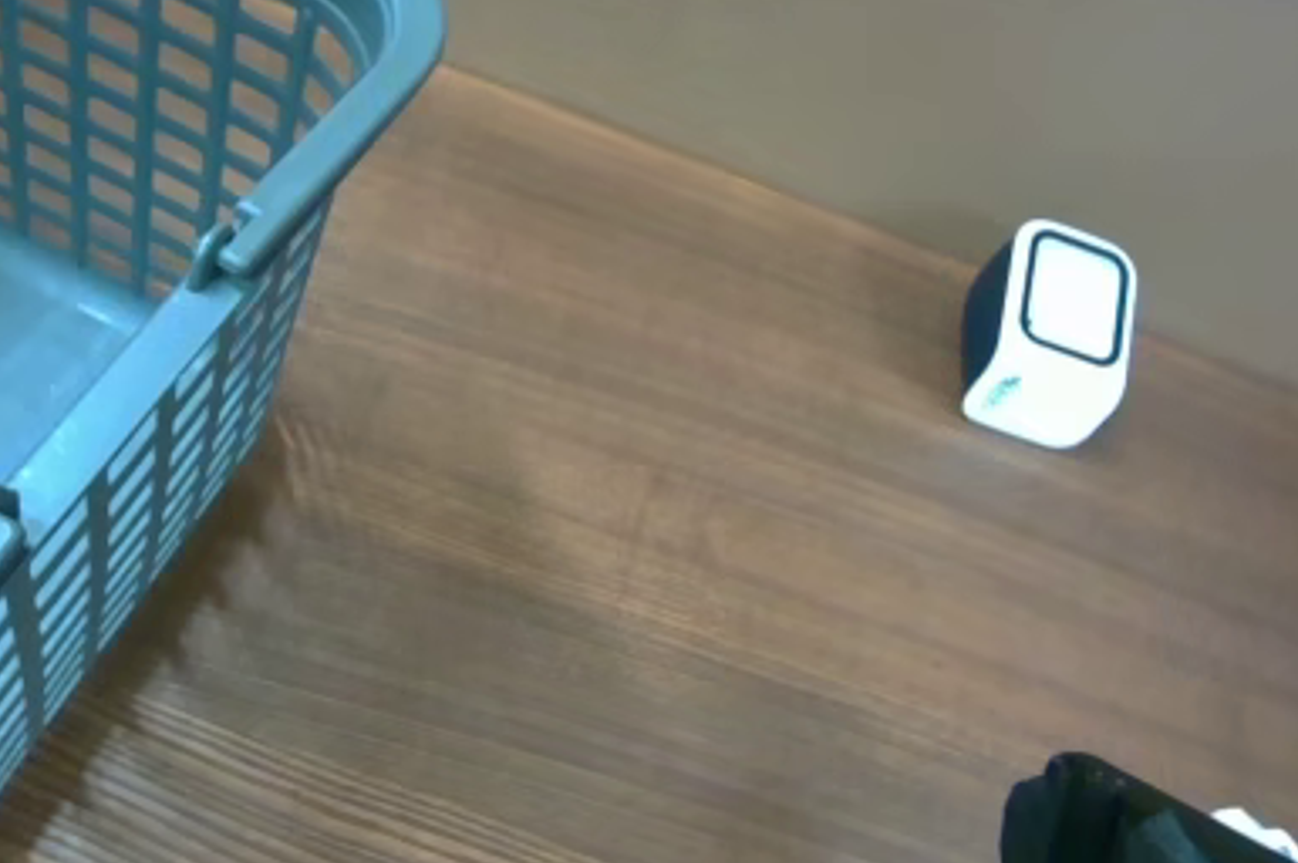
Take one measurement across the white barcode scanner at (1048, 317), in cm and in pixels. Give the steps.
Physical span ≈ 14.4 cm
Opposite edges: (1035, 442), (1059, 224)
Span in the image = √((1059 − 1035)² + (442 − 224)²) = 219 px
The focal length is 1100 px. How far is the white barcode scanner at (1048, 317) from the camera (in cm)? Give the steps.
Distance = focal length × physical span / span in the image = 1100 × 14.4 / 219 = 72.3 cm
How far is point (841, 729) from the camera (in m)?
0.579
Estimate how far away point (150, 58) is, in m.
0.463
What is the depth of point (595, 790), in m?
0.528
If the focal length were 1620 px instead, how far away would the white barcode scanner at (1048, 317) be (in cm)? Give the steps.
Distance = focal length × physical span / span in the image = 1620 × 14.4 / 219 = 106.5 cm
